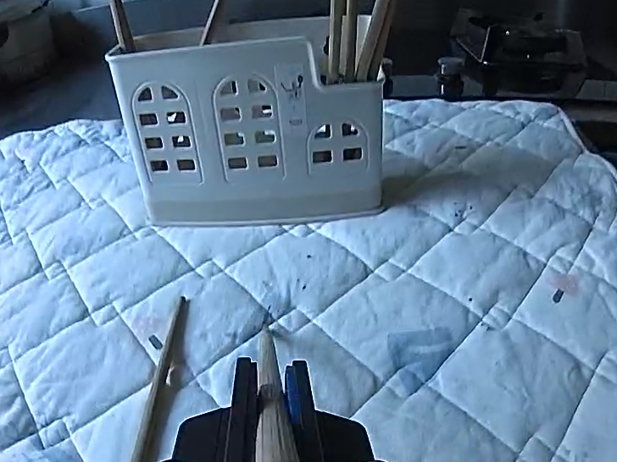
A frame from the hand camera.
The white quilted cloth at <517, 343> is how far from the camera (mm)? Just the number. 272
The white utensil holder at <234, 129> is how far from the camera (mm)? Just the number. 362
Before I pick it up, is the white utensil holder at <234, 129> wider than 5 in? yep
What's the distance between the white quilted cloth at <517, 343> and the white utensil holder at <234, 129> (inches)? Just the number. 9.2
